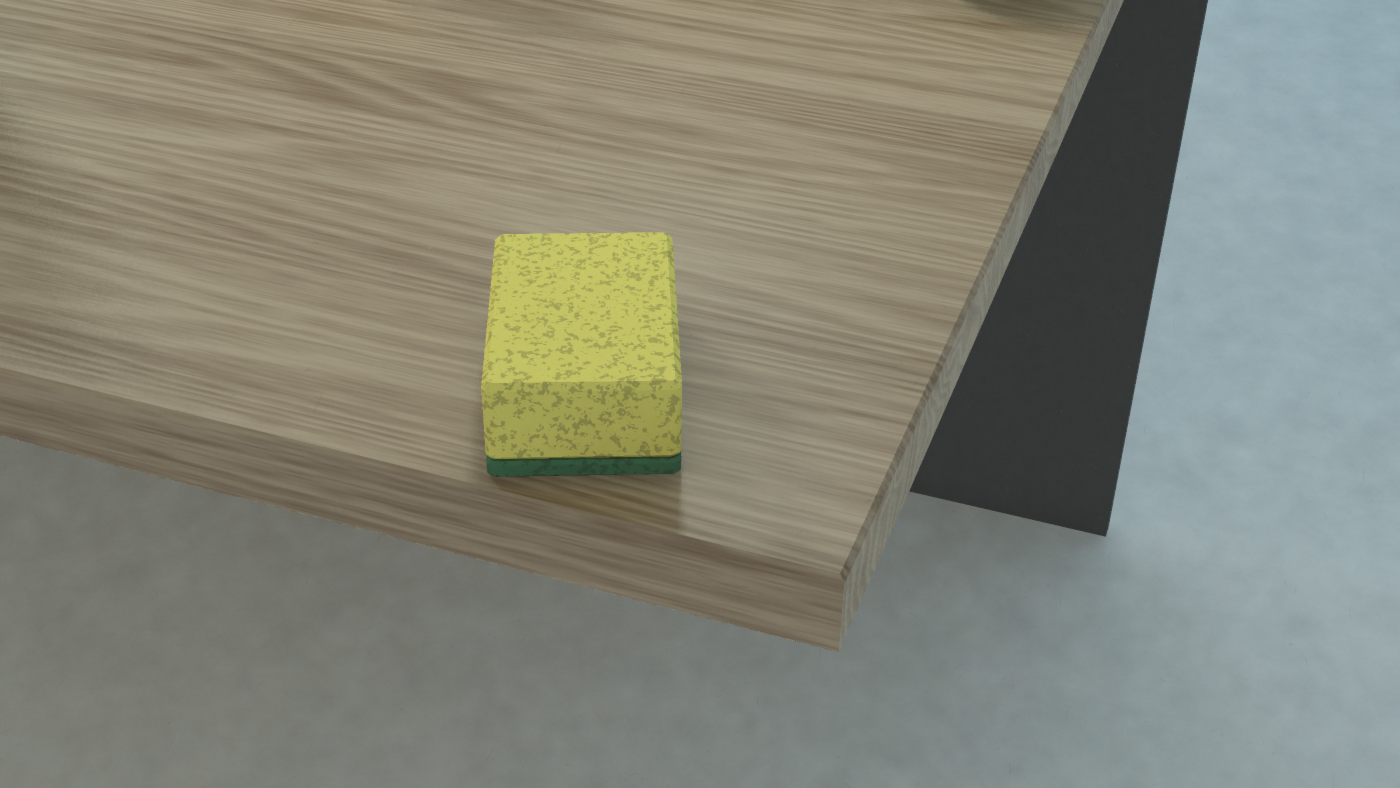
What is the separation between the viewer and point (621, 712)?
1.634m

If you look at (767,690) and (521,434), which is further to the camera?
(767,690)

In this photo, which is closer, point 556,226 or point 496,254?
point 496,254

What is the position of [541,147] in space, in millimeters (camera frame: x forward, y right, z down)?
(720, -64, -100)

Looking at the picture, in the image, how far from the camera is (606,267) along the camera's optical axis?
0.579 meters

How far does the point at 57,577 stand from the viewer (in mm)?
1774

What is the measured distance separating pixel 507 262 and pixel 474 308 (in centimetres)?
4.5

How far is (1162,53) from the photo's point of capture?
5.084 ft

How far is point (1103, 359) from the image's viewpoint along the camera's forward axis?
5.696 feet

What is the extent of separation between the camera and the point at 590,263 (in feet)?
1.904

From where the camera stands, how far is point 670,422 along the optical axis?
0.533 meters

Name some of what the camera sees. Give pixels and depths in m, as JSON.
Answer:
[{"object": "sponge", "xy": [582, 356], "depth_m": 0.536}]

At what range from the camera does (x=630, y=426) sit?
1.749 feet

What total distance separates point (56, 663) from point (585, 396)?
1.308 m

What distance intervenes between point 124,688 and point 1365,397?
1.393 metres

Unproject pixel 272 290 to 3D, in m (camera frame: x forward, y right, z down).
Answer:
(0.628, -0.151, -0.036)

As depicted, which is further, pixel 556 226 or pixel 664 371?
pixel 556 226

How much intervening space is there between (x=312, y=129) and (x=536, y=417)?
256 millimetres
